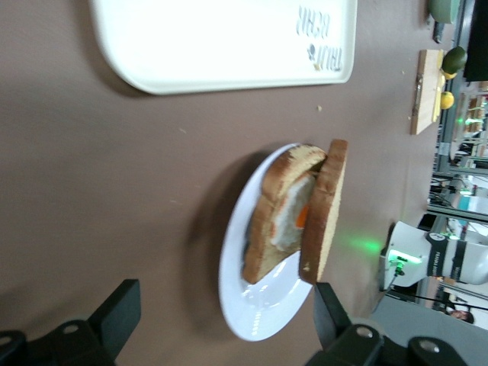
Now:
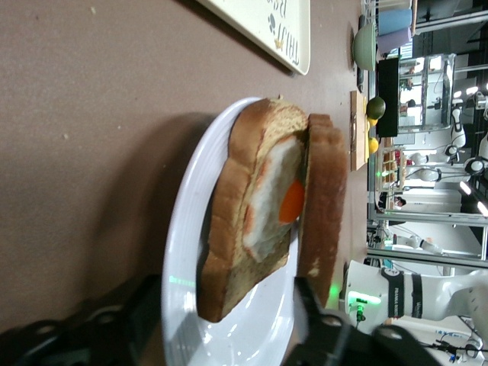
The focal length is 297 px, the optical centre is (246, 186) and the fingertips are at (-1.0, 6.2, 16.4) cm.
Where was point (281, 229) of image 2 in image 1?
[299, 230]
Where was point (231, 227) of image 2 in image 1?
[261, 235]
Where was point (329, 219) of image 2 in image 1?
[314, 244]
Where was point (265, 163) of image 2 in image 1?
[284, 198]
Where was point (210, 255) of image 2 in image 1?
[250, 247]
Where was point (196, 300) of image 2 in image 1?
[241, 270]
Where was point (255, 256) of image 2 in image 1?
[279, 248]
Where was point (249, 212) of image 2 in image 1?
[273, 227]
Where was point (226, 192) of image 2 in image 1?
[258, 216]
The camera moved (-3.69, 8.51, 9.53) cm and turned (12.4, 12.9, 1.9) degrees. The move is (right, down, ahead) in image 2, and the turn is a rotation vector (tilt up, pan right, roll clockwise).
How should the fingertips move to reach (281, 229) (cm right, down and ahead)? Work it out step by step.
In image 1: (299, 230)
Lens distortion: small
With the camera's turn undone = (299, 230) rotated by (-12.4, -12.9, -1.9) degrees = (235, 297)
Parallax in y = 297 - 229 = 68 px
Pixels from centre = 297 - 186 = 111 px
Depth = (focal length · move down - pixels from centre · move ahead) / parallax = (297 · 8.51 - 111 · 9.53) / 68 = (2527.47 - 1057.83) / 68 = 1469.64 / 68 = 21.6 cm
Right of the camera = (x - centre x) · depth / focal length = (281 - 246) · 21.6 / 297 = 2.5 cm
Down from the camera = (y - centre y) · depth / focal length = (229 - 186) · 21.6 / 297 = 3.1 cm
Offset = (right, down, depth) - fingertips = (2.5, 3.1, 21.6) - (-1.0, 6.2, 16.4) = (3.5, -3.1, 5.2) cm
Between the fingers? no
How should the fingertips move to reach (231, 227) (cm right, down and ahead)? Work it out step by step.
In image 1: (261, 235)
Lens distortion: small
With the camera's turn undone = (261, 235) rotated by (-12.4, -12.9, -1.9) degrees = (195, 307)
Parallax in y = 307 - 227 = 80 px
Pixels from centre = 307 - 186 = 121 px
Depth = (focal length · move down - pixels from centre · move ahead) / parallax = (297 · 8.51 - 121 · 9.53) / 80 = (2527.47 - 1153.13) / 80 = 1374.34 / 80 = 17.2 cm
Right of the camera = (x - centre x) · depth / focal length = (231 - 246) · 17.2 / 297 = -0.9 cm
Down from the camera = (y - centre y) · depth / focal length = (227 - 186) · 17.2 / 297 = 2.4 cm
Offset = (right, down, depth) - fingertips = (-0.9, 2.4, 17.2) - (-1.0, 6.2, 16.4) = (0.1, -3.8, 0.8) cm
Between the fingers? no
